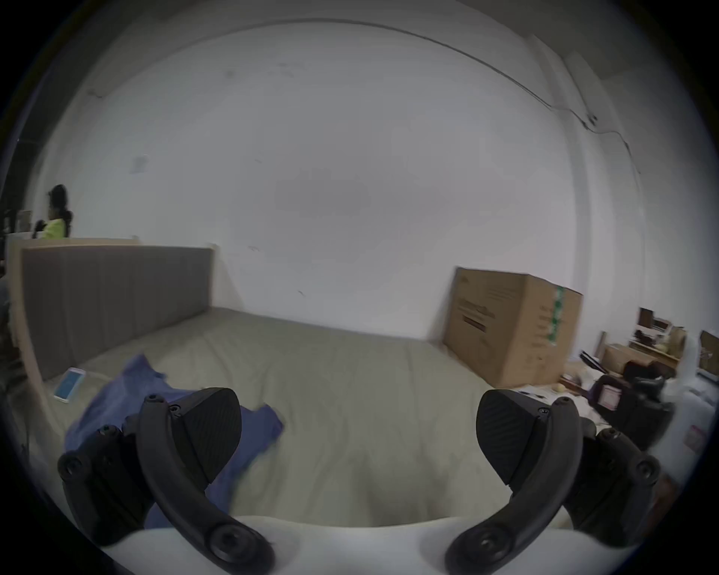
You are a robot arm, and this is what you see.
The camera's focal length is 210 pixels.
Query: Roughly how much farther back than the surface at [395, 376] is the surface at [227, 302]? Give it in millimetres. Leave out the unit.
Result: 395
Query: Measure the surface at [522, 165] to the surface at [395, 376], straight line. Give it in millimetres. Leave out the unit.
Result: 1817
Query: Could you work out the distance between the surface at [271, 115] and the surface at [191, 200]? Give it in millimetres. Leave out the unit.
Result: 788
Query: Say the depth of the surface at [271, 115]. Give it in millimetres. Leave out the unit.
Result: 1025
